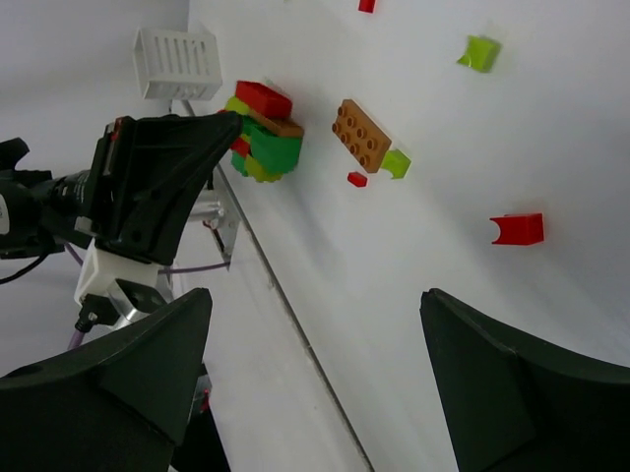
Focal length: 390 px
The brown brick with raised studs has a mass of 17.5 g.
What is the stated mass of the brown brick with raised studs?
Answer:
17.5 g
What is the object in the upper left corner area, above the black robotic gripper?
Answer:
It is a white plastic basket or crate with slotted sides.
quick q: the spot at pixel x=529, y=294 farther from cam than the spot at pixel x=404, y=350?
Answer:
No
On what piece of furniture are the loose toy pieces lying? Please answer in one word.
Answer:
Table
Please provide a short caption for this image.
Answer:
Robot gripper above scattered toy bricks
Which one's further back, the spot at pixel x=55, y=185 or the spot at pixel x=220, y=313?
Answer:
The spot at pixel x=220, y=313
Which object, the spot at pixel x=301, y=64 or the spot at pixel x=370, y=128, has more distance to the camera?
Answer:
The spot at pixel x=301, y=64
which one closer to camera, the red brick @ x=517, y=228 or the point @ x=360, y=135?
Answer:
The red brick
